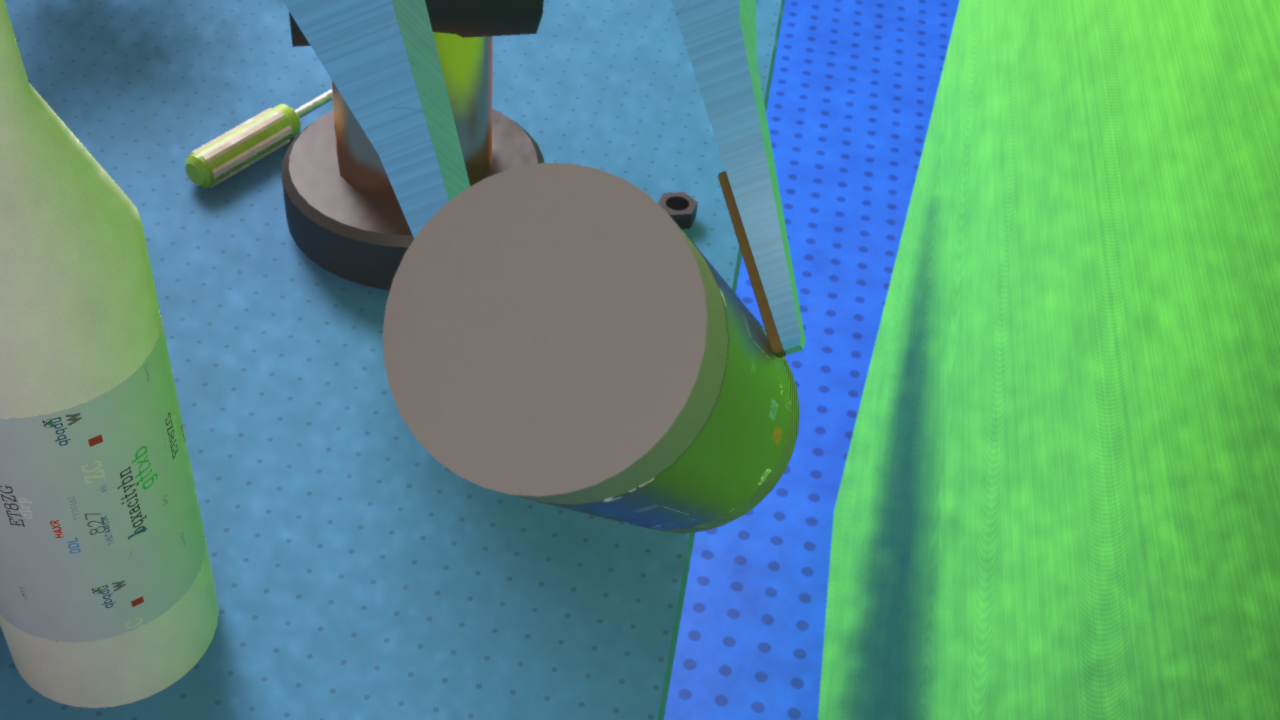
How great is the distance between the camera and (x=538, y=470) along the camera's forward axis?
19.0 centimetres

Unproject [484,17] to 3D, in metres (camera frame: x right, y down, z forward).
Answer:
(-0.068, -0.150, 0.637)

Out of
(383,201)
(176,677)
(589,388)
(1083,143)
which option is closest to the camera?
(589,388)

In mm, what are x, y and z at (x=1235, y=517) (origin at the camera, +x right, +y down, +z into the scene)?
(144, 38, 352)

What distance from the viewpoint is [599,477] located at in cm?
18.8

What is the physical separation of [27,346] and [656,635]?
266 millimetres

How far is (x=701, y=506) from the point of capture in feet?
0.791

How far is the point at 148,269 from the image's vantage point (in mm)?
447

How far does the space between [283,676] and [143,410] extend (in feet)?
0.450

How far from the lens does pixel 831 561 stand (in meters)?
1.442

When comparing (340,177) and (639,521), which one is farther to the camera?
(340,177)

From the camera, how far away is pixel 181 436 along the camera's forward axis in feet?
1.622

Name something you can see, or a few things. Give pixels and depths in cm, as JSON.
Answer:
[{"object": "screwdriver", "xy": [247, 143], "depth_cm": 76.6}]

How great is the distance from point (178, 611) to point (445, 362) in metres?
0.366

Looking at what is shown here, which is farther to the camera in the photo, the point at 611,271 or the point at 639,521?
the point at 639,521

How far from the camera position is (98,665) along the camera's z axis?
0.513 metres

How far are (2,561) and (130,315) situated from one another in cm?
10.7

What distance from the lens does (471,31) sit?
0.651m
